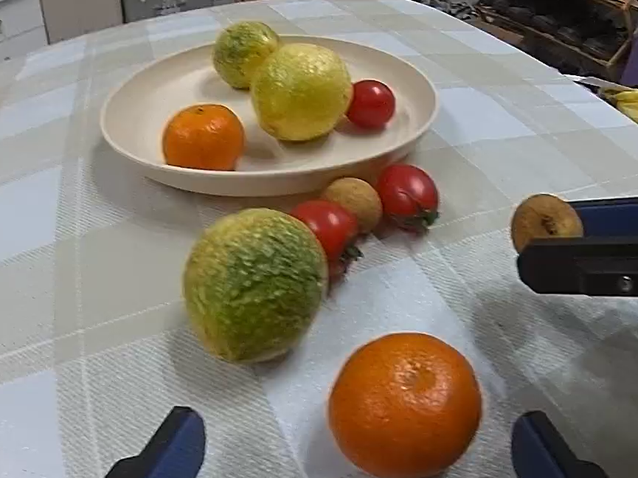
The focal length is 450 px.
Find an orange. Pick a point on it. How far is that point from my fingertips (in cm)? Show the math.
Where the fingertips would meet: pixel (356, 409), depth ≈ 13.1 cm
Orange: pixel (405, 406), depth ≈ 12.5 cm
Ahead = object depth - fingertip depth = 12.5 - 13.1 = -0.6 cm
Right of the fingertips ≈ 1.4 cm
Down from the fingertips ≈ -0.2 cm
Total distance = √(ahead² + right² + down²) = √((-0.6)² + 1.4² + (-0.2)²) = 1.5 cm
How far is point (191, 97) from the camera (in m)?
0.327
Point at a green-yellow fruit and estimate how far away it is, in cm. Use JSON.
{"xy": [254, 285], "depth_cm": 14.9}
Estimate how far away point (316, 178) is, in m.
0.225
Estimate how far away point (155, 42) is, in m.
0.434
